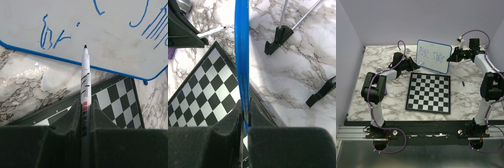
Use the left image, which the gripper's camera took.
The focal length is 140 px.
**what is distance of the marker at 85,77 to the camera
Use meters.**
0.136

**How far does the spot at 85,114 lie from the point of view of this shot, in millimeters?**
98

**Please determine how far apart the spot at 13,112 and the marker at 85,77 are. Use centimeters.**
11.5

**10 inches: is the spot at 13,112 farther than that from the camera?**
no

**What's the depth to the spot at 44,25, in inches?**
6.5

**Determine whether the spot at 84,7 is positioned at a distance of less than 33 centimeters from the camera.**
yes

